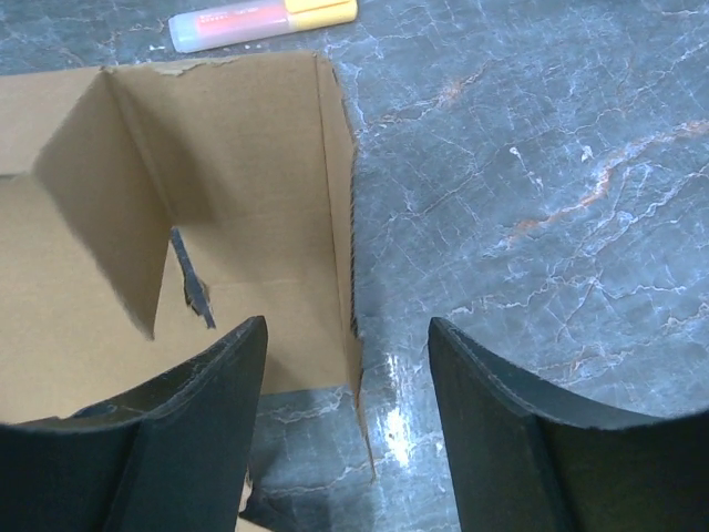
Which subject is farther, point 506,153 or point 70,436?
point 506,153

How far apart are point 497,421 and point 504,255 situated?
0.656 feet

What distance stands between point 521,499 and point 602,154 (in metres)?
0.27

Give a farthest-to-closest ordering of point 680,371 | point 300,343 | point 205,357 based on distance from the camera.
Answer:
point 680,371
point 300,343
point 205,357

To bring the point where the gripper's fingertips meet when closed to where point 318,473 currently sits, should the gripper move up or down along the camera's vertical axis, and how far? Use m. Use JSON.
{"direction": "down", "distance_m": 0.095}

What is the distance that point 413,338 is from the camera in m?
0.25

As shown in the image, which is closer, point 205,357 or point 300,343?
point 205,357

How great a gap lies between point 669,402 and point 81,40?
426 mm

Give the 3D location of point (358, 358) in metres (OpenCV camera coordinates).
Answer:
(0.003, 0.052, 0.249)

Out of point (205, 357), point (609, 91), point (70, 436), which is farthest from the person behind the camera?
point (609, 91)

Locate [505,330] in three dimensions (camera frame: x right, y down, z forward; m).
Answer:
(0.091, 0.038, 0.257)

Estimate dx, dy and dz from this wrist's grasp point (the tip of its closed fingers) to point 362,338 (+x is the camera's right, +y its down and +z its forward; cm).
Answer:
(0.8, 2.1, 10.4)

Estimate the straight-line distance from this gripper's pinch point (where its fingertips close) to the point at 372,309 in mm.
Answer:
107

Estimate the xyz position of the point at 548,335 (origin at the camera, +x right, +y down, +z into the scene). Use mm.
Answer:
(118, 41, 258)

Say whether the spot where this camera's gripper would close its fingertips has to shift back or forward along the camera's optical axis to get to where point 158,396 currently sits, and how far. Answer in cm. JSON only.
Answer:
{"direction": "back", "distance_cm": 6.7}

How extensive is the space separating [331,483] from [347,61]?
10.09 inches

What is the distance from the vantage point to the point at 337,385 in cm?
24.9

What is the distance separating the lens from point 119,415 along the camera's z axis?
7.1cm

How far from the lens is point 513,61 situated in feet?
0.93

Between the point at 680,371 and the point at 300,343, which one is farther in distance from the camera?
the point at 680,371

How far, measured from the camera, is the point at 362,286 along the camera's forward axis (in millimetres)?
257

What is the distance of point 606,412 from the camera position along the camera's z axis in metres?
0.07

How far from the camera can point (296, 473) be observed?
240 mm

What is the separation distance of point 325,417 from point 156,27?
266 millimetres

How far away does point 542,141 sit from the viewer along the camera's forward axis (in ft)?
0.91

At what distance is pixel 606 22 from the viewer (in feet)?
0.96

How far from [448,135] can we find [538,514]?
9.55 inches
